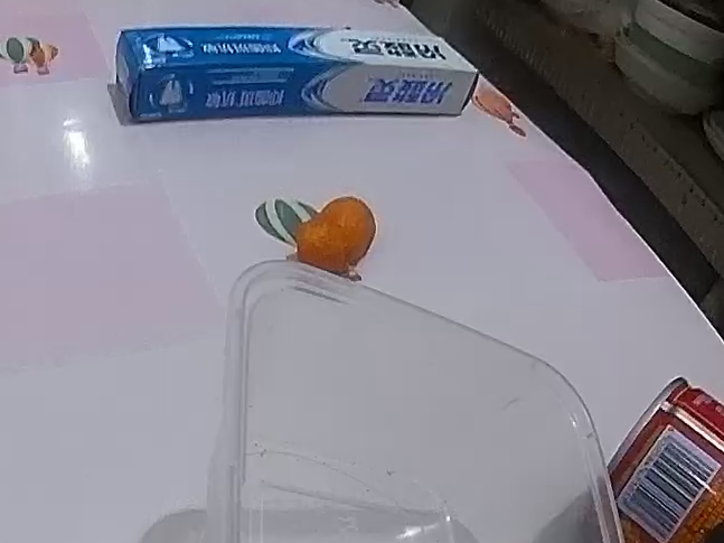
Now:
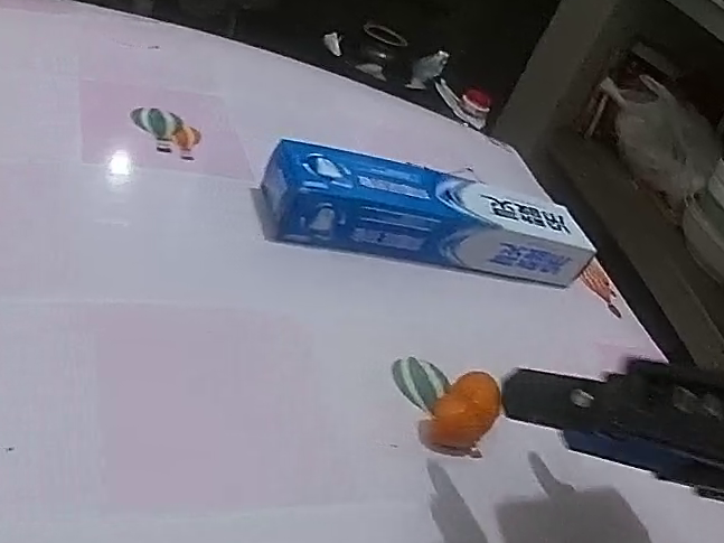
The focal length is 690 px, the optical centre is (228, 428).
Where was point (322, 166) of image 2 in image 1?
[163, 43]
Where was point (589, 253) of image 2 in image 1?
[472, 75]
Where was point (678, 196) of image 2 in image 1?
[608, 34]
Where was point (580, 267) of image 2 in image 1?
[466, 91]
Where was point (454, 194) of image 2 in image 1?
[310, 42]
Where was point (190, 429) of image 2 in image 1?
[43, 300]
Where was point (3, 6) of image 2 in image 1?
out of view
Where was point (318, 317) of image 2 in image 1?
[175, 180]
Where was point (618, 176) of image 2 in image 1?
[544, 26]
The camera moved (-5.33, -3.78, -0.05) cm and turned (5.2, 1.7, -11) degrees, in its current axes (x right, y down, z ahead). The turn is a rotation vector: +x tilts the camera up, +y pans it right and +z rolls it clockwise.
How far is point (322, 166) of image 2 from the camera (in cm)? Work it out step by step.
Same point in image 1: (163, 43)
Lens distortion: too large to triangulate
Estimated depth ~ 32.1 cm
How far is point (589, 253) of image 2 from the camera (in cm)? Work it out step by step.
Same point in image 1: (472, 75)
Lens distortion: too large to triangulate
Estimated depth ~ 36.9 cm
